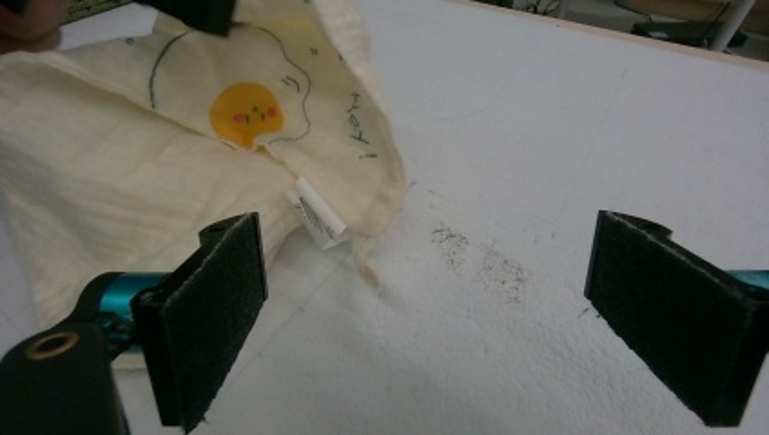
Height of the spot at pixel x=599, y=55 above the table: 0.000 m
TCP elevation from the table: 0.061 m
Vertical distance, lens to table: 0.147 m
